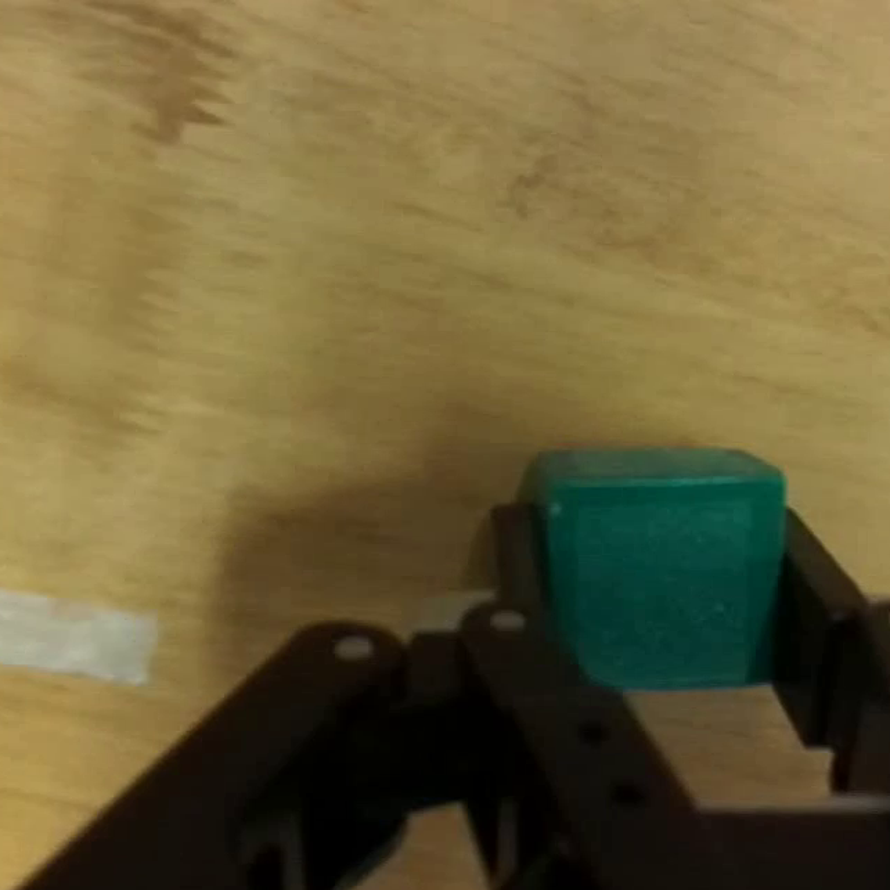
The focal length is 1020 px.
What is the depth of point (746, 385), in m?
0.17
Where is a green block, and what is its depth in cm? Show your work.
Location: (665, 582)
Edge pixels: (655, 447), (655, 689)
Size in pixels = 689 - 447 = 242 px
Real size ≈ 3.7 cm
Distance = focal length * real size / size in pixels = 1020 * 3.7 / 242 = 15.6 cm
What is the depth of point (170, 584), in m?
0.17
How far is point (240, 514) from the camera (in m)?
0.17
